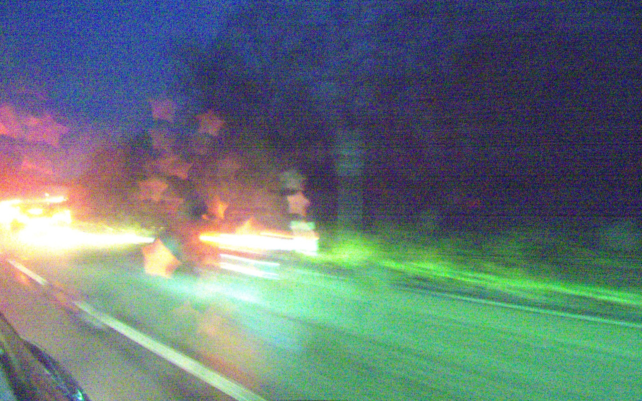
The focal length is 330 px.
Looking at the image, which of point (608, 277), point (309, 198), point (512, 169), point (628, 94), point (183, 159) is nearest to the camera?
point (608, 277)

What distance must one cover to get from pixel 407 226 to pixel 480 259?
112 inches

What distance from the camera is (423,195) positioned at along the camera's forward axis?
38.5 feet

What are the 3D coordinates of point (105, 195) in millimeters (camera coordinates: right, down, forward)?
(-20743, -402, 32825)

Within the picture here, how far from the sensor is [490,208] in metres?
10.3

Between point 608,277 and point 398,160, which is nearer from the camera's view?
point 608,277

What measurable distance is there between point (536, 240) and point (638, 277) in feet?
6.53

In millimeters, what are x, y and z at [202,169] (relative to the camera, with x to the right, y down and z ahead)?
(-6975, -1801, 20479)

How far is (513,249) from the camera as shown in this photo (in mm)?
8351

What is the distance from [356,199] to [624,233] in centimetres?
796

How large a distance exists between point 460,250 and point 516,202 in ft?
8.31

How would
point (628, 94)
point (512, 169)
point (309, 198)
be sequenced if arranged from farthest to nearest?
point (309, 198) → point (512, 169) → point (628, 94)

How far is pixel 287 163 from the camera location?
15.5 m

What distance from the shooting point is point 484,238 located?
9.08m

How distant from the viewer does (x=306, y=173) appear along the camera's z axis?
1551 cm

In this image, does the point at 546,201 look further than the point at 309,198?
No

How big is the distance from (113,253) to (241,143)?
991cm

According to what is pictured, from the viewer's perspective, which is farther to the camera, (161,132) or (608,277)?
(161,132)

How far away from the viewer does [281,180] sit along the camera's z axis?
640 inches

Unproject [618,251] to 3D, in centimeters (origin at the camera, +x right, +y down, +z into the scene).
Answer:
(662, 111, 730)

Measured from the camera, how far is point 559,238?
8.00 metres

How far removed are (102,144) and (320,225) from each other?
4181 centimetres

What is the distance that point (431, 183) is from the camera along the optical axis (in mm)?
12424
